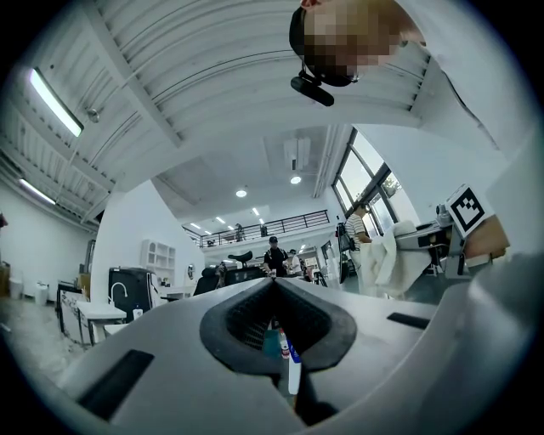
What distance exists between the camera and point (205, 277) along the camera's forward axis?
168.3cm

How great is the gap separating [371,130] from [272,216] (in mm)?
6076

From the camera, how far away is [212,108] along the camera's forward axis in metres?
1.17

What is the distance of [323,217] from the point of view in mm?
6963

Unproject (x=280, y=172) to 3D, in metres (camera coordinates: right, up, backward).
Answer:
(0.379, 2.205, -6.345)

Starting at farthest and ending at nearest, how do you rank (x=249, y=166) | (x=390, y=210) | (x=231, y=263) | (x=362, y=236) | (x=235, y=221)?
(x=235, y=221)
(x=231, y=263)
(x=249, y=166)
(x=390, y=210)
(x=362, y=236)

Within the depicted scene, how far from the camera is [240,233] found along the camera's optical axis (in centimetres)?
743.1

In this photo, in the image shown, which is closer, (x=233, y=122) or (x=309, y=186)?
(x=233, y=122)

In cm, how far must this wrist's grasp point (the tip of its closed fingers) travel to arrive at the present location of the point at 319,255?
786.3

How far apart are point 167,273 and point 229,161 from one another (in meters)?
4.84

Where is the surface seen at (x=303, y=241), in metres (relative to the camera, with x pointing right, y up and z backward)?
(1.745, -1.445, -6.975)

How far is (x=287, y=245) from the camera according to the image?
7014 millimetres

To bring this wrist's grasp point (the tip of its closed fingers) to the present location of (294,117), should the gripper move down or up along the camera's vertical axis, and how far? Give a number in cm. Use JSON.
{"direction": "up", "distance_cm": 124.3}

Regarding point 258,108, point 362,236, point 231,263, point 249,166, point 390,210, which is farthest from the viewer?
point 231,263

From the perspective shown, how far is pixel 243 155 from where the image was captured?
5113 millimetres

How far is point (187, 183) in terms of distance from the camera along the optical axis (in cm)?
591.2

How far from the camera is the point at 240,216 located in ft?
26.57

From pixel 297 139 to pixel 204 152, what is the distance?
4.29 meters

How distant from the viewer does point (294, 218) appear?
23.575 ft

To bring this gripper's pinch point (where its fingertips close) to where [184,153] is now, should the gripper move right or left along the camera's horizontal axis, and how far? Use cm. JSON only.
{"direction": "left", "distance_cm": 117.7}

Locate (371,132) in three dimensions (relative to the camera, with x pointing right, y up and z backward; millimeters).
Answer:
(2601, 2224, -2535)

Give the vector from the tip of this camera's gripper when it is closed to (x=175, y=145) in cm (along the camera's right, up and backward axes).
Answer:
(-124.3, 95.0, -117.1)

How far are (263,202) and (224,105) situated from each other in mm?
6459

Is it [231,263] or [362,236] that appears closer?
[362,236]

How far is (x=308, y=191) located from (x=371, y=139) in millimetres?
5080

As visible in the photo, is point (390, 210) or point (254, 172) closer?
point (390, 210)

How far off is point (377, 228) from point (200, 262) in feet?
22.59
